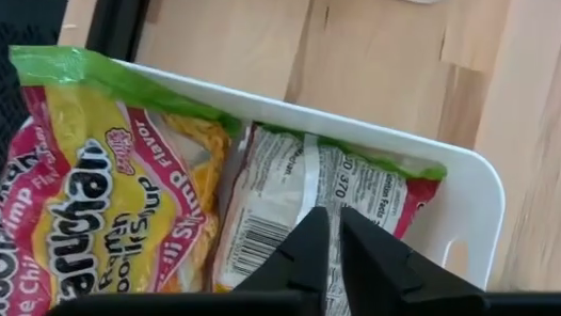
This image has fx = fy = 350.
What is the distance between the camera and the spot at pixel (272, 12) in cm? Roughly is fine.
The depth is 22 centimetres.
I need the actual distance from the spot at pixel (512, 259) to the spot at pixel (311, 236), not the on-screen one. Use cm. Roughly is fine.
My estimate is 22 centimetres.
Given the spot at pixel (541, 136) and the spot at pixel (236, 130), return the one closer to the camera.
The spot at pixel (236, 130) sits closer.
What distance separates the spot at pixel (512, 259) from the camera in cm? Roughly is fine.
23 centimetres, roughly.
What distance separates the spot at pixel (236, 130) from the spot at pixel (541, 136) in cm? Roughly is fine.
approx 21 centimetres
What depth would a depth sensor at the camera report for the spot at pixel (342, 125) in cm? Roughly is fine.
That's 15 centimetres.
So which is further, the spot at pixel (311, 236) or the spot at pixel (426, 278)?
The farther one is the spot at pixel (311, 236).
